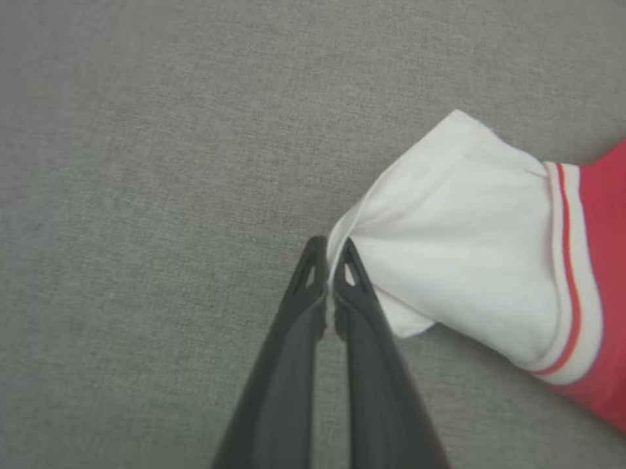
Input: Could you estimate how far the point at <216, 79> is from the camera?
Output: The range from the camera to the point at <216, 79> is 7.2 inches.
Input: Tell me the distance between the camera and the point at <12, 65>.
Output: From where the picture was taken, the point at <12, 65> is about 7.4 inches away.
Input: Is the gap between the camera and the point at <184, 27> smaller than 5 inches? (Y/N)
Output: N
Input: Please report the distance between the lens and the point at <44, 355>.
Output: From the viewpoint of this photo, the point at <44, 355> is 5.4 inches away.
